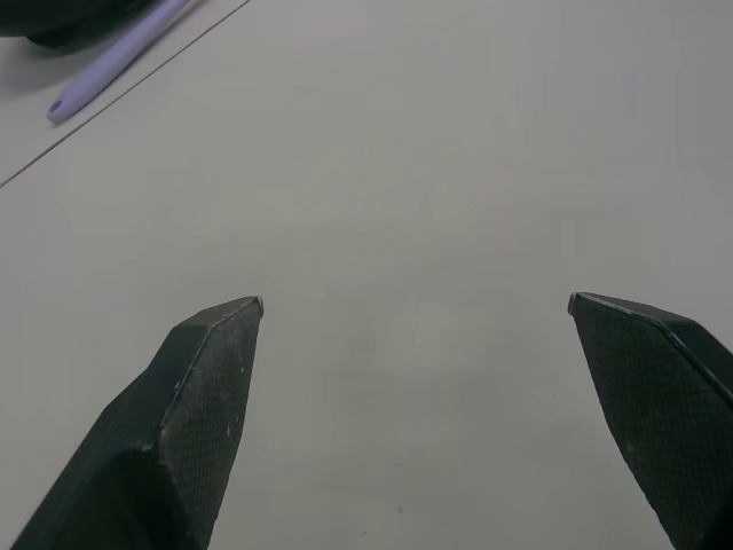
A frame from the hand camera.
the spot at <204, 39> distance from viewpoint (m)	0.270
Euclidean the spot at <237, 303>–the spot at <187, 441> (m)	0.037
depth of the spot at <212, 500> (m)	0.069
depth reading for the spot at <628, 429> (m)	0.080
